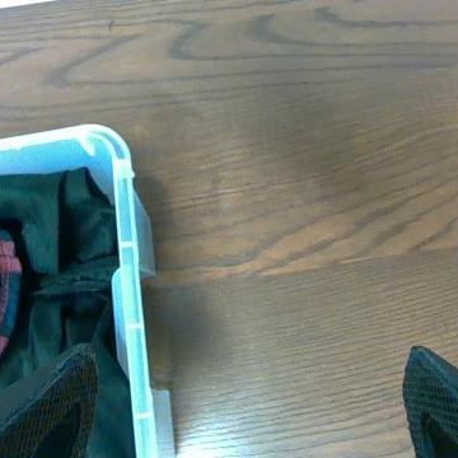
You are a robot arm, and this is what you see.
The lateral shift required before the jaws line up with the dark fleece garment at column 54, row 210 is 5.4 inches to the left.
Counting only the direction the gripper points, the dark fleece garment at column 54, row 210 is ahead of the jaw tips by 7.6 inches.
